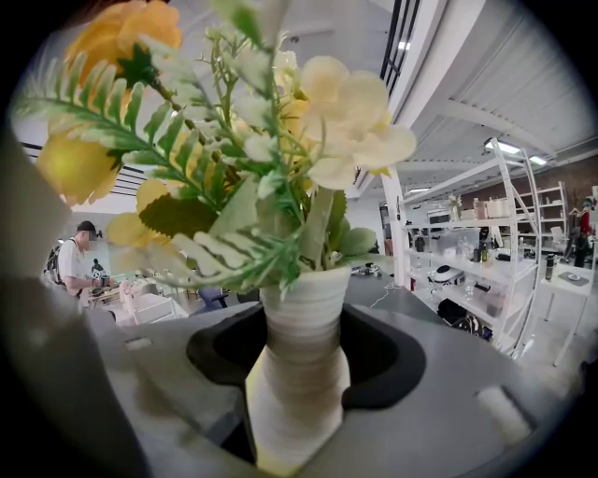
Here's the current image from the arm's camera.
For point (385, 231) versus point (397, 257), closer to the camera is point (397, 257).
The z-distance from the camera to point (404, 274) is 7.6 feet.
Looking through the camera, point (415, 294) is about 6.6 feet away.
